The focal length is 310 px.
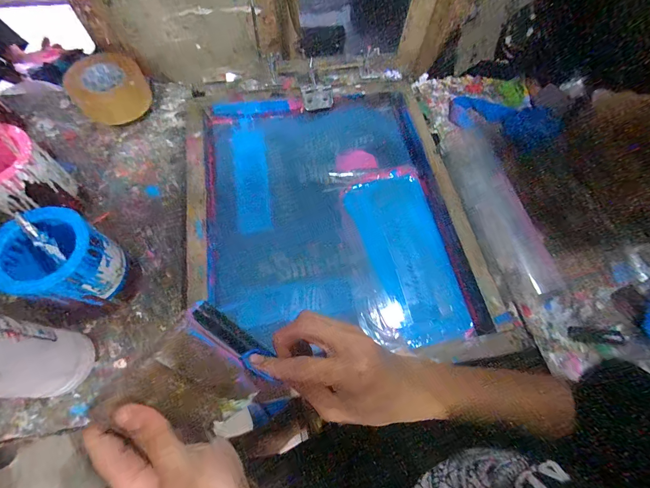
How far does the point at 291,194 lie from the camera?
1.879 feet

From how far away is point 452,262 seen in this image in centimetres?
51.4

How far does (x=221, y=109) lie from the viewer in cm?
61.8

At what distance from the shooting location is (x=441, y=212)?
0.538 meters

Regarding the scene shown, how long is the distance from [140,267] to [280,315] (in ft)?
0.798

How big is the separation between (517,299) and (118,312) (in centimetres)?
63.0

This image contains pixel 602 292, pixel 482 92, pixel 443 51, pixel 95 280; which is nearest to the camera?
pixel 95 280

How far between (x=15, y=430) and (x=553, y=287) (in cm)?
80.6

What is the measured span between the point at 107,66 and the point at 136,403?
2.193 feet

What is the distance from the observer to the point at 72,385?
40.9 cm

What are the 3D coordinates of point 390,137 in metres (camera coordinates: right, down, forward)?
(0.131, -0.213, 0.613)

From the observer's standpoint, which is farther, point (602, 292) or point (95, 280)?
point (602, 292)

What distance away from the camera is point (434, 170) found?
562 millimetres

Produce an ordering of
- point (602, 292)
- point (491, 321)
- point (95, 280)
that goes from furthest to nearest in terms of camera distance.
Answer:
1. point (602, 292)
2. point (491, 321)
3. point (95, 280)

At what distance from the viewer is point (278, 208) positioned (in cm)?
55.7

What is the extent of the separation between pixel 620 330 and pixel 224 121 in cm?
78.8

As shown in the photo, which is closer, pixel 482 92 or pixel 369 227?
pixel 369 227

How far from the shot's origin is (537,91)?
25.94 inches

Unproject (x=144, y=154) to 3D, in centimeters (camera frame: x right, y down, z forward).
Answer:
(-34.7, -17.3, 59.0)

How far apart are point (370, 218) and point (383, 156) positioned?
14.3 cm

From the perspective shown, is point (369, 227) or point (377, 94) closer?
point (369, 227)

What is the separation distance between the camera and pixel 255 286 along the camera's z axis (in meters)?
0.482

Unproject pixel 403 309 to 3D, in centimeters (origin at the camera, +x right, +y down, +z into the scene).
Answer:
(12.5, 10.3, 48.6)
